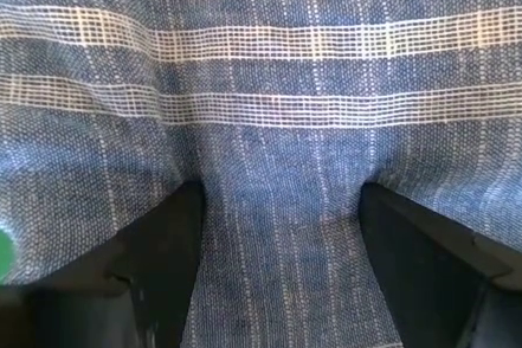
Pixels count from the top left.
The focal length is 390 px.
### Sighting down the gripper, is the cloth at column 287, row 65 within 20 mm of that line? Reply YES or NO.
NO

